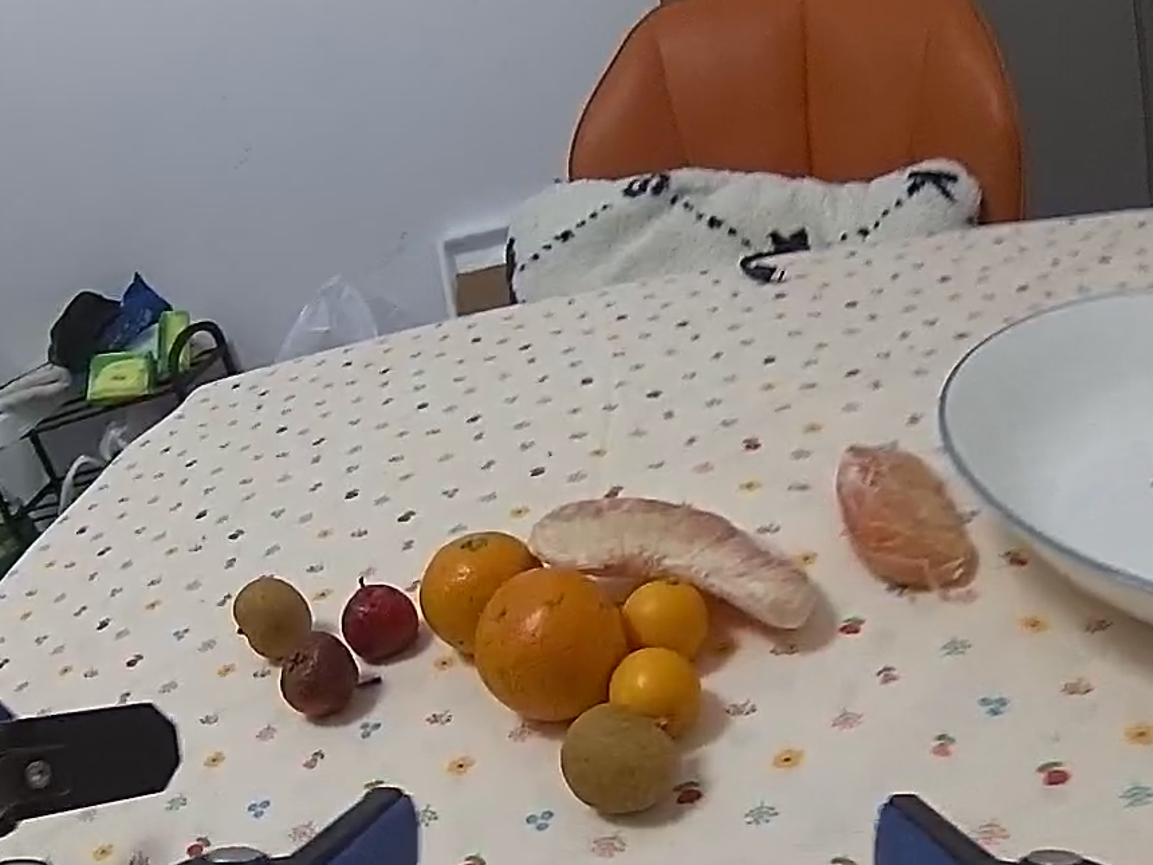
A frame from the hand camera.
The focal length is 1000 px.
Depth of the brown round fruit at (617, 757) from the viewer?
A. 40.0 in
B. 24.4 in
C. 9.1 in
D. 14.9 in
C.
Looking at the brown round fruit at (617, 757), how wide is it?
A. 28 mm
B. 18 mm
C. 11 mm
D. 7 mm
A.
